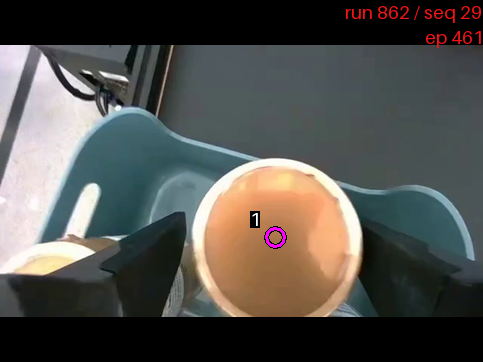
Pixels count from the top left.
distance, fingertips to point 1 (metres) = 0.016
